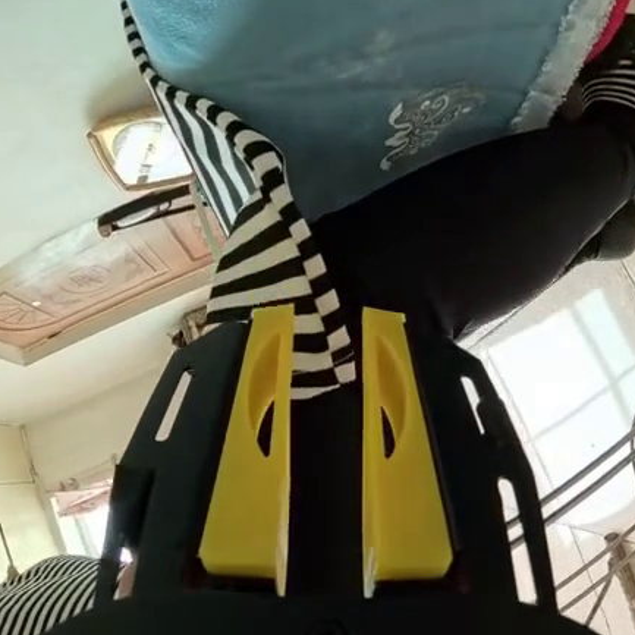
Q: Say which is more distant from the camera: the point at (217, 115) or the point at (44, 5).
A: the point at (44, 5)
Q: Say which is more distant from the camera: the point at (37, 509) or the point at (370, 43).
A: the point at (37, 509)
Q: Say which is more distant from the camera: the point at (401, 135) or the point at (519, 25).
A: the point at (401, 135)
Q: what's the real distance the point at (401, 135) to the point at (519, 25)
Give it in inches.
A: about 4.3 in
